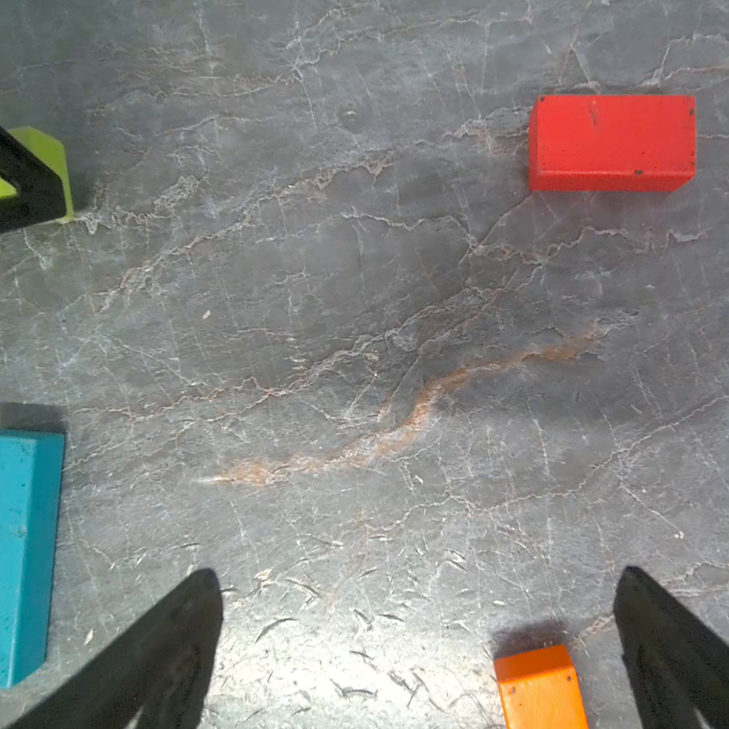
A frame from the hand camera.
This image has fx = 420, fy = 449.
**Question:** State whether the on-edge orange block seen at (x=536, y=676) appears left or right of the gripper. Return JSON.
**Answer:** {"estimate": "right"}

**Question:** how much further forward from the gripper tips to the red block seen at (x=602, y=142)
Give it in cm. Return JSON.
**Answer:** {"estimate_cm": 11.9}

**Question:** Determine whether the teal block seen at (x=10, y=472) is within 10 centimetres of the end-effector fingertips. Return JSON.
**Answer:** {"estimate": false}

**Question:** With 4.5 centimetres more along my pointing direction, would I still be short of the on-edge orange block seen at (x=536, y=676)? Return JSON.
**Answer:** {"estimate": false}

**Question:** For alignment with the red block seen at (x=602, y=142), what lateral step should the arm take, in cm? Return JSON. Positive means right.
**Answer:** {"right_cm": 6.9}

